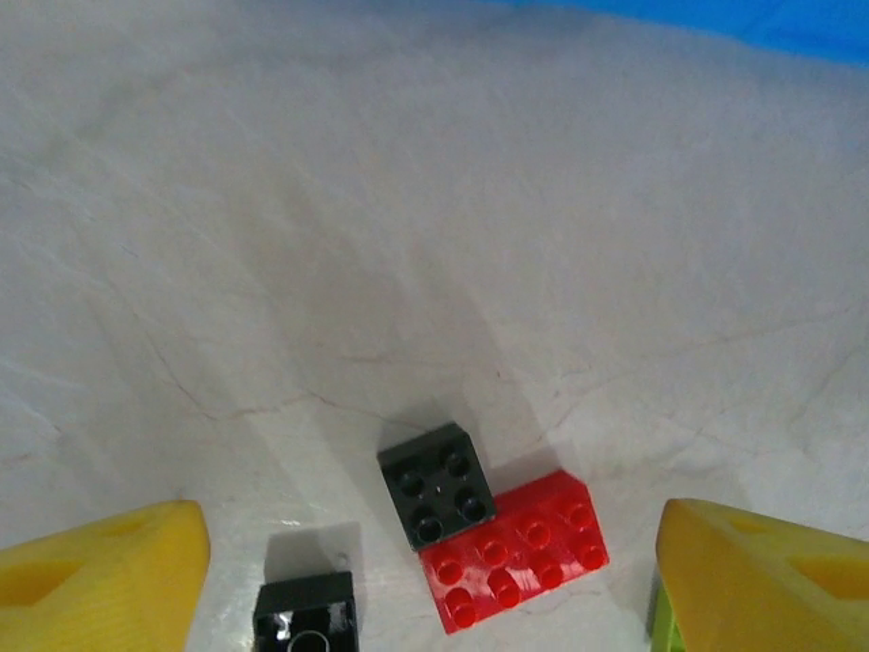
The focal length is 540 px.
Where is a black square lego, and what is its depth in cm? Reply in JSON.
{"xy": [432, 474], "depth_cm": 17.7}
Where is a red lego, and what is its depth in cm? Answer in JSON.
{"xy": [541, 542], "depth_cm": 18.1}
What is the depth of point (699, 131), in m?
0.21
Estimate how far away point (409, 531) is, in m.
0.17
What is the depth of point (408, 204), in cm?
19.2
